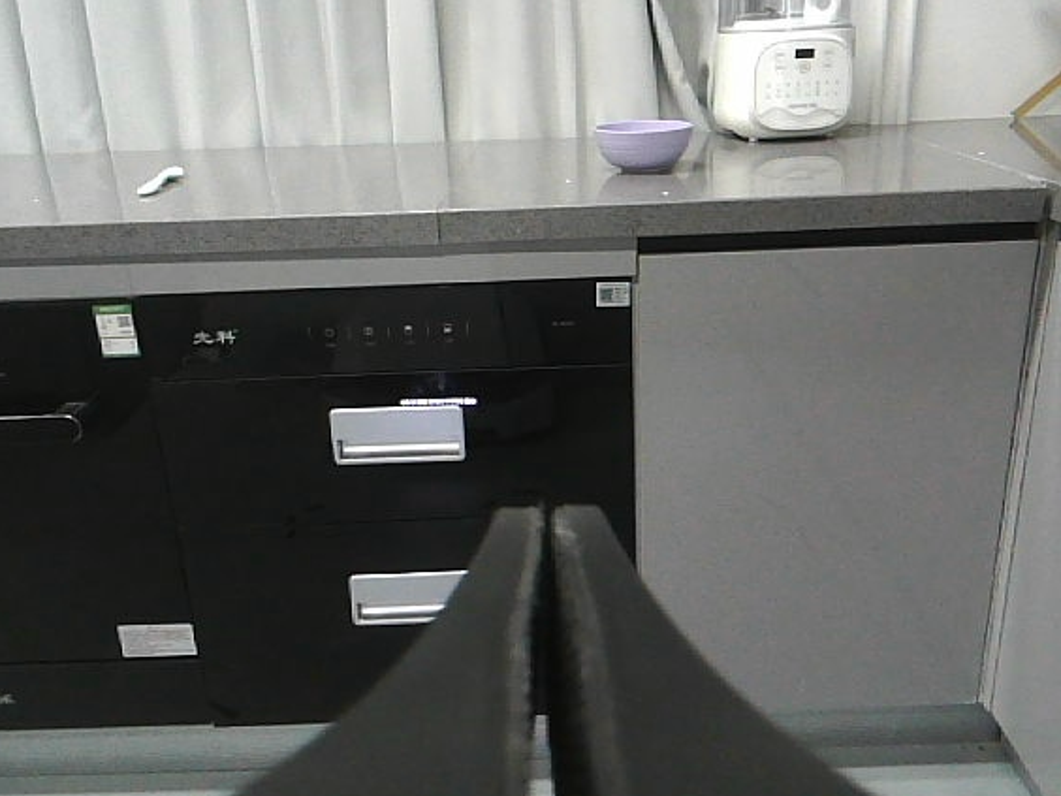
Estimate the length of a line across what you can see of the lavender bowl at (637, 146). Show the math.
Actual size ≈ 11.3 cm
Endpoints: (599, 146), (685, 146)
Size in pixels = 685 − 599 = 86 px
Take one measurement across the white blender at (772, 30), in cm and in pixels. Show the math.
Actual size ≈ 20.1 cm
Endpoints: (719, 30), (853, 30)
Size in pixels = 853 − 719 = 134 px
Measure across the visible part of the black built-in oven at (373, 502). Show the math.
Actual size ≈ 58.3 cm
Endpoints: (175, 510), (632, 492)
Size in pixels = √((632 − 175)² + (510 − 492)²) = 457 px
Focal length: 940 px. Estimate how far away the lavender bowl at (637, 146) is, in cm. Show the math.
Depth = focal length × actual size ÷ size in pixels = 940 × 11.3 ÷ 86 = 123.5 cm
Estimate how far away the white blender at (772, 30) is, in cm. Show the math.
Depth = focal length × actual size ÷ size in pixels = 940 × 20.1 ÷ 134 = 141.0 cm
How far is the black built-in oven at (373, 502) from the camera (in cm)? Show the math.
Depth = focal length × actual size ÷ size in pixels = 940 × 58.3 ÷ 457 = 119.9 cm
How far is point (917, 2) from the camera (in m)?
1.590
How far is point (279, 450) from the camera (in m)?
1.186
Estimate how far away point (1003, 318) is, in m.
1.117
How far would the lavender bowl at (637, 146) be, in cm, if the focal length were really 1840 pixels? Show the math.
Depth = focal length × actual size ÷ size in pixels = 1840 × 11.3 ÷ 86 = 241.8 cm
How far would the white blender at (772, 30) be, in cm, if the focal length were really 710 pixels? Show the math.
Depth = focal length × actual size ÷ size in pixels = 710 × 20.1 ÷ 134 = 106.5 cm
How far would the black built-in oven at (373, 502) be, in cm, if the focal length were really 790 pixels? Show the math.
Depth = focal length × actual size ÷ size in pixels = 790 × 58.3 ÷ 457 = 100.8 cm
